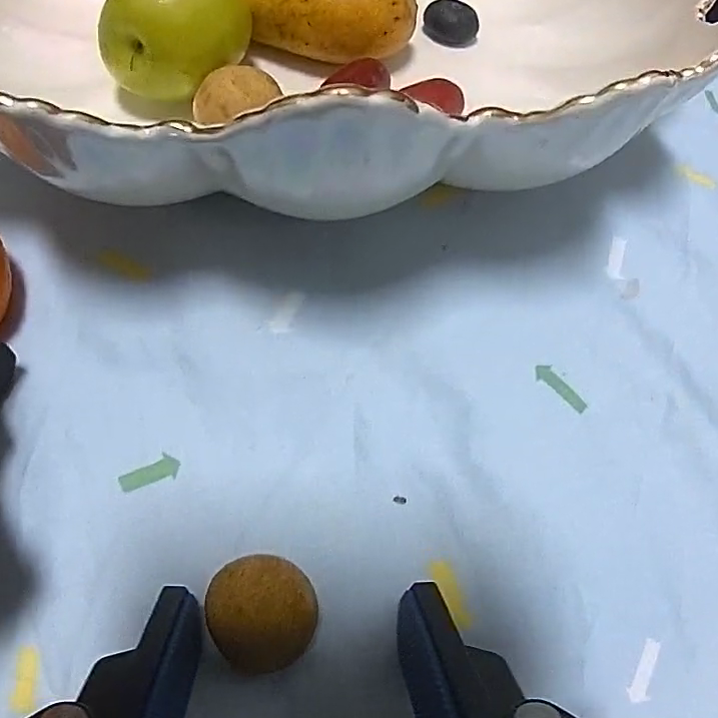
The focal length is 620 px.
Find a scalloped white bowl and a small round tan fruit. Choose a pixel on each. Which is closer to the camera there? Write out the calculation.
Scalloped white bowl: at (597, 36), depth ≈ 17.4 cm
Small round tan fruit: at (257, 601), depth ≈ 11.6 cm
Depths: 11.6 < 17.4
Closer: small round tan fruit
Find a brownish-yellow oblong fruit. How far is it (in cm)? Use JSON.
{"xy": [329, 5], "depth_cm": 15.7}
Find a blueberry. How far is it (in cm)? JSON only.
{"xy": [447, 23], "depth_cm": 18.5}
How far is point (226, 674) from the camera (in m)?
0.122
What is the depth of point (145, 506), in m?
0.138
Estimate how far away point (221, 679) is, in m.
0.122
